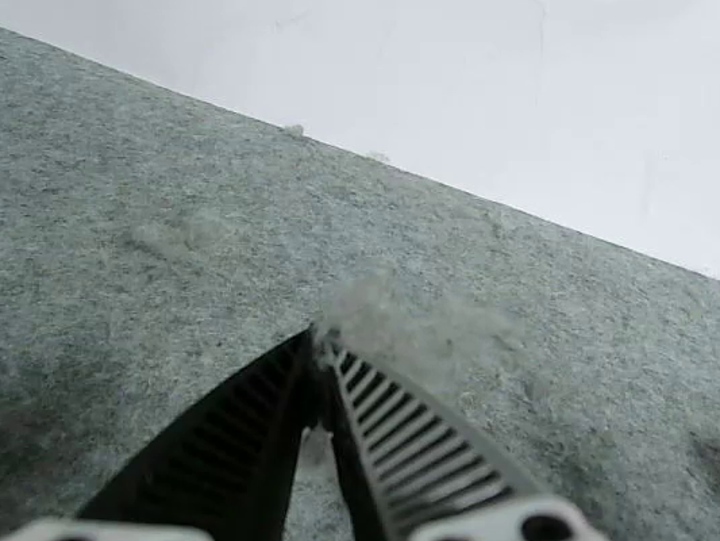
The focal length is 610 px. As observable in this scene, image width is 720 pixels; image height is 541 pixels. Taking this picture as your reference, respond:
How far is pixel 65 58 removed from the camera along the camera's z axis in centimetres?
39.5

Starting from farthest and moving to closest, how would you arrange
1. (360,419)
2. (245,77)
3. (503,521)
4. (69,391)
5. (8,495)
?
1. (245,77)
2. (69,391)
3. (8,495)
4. (360,419)
5. (503,521)

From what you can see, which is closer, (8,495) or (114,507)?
(114,507)

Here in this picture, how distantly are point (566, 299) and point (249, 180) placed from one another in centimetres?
20.6

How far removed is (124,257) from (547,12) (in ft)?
0.931

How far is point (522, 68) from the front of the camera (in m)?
0.391

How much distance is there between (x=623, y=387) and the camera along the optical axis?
0.325 metres

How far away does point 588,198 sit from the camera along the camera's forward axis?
0.444 meters

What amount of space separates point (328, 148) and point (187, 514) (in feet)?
1.192

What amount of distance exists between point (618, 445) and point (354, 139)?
255mm

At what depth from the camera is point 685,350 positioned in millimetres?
378

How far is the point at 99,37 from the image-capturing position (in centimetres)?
39.7

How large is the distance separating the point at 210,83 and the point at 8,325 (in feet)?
0.778

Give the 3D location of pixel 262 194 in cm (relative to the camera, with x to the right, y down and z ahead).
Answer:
(-5.6, -4.4, 35.1)

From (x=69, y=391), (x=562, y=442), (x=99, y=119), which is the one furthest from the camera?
(x=99, y=119)

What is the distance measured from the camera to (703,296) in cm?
44.7

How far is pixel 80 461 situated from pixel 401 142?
11.87 inches

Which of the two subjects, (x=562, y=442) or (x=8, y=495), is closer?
(x=8, y=495)

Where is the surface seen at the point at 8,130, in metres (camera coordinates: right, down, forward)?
(-0.184, -0.073, 0.316)

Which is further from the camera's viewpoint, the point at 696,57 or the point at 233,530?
the point at 696,57

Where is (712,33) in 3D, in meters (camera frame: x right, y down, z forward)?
(0.214, -0.144, 0.370)

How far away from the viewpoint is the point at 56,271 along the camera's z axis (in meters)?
0.253

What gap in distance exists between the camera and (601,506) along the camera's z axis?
0.255 meters
